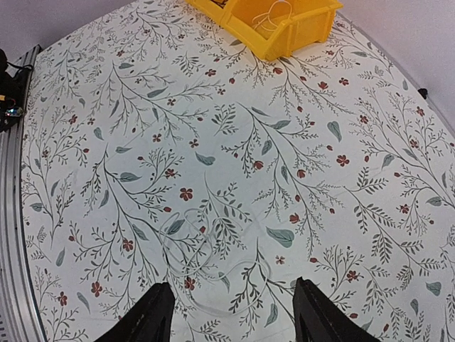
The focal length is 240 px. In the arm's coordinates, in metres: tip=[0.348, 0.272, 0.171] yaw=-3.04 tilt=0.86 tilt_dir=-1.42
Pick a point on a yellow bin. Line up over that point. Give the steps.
Yellow bin: pixel (286, 28)
Going straight down, the gripper lands at: (241, 280)
Offset right in the image ≈ 0.082 m
Offset up in the image ≈ 0.316 m
Image right, in the arm's axes = (cos(yaw), sin(yaw)) = (cos(-3.04), sin(-3.04)) = (-0.995, -0.101)
Image up, in the arm's axes = (-sin(yaw), cos(yaw)) = (0.101, -0.995)
Move = offset right × image right + offset up × image up = 0.082 × (-0.995, -0.101) + 0.316 × (0.101, -0.995) = (-0.050, -0.323) m
Target = tip + move = (0.348, 0.272) + (-0.050, -0.323) = (0.298, -0.051) m
Distance to move = √((-0.050)² + (-0.323)²) = 0.327 m
Already lined up (within 0.02 m)? 0.327 ≥ 0.02, so no
